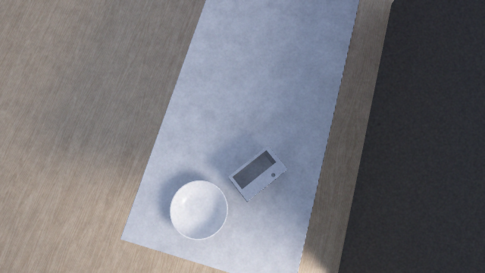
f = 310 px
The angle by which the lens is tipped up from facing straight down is 13 deg.
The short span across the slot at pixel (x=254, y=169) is 1.8 in.
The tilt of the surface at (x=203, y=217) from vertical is 90 deg.
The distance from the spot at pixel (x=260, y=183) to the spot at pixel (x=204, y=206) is 7.9 in.
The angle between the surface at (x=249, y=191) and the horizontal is 0 deg.
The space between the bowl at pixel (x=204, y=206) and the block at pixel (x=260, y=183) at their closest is 1.6 in.
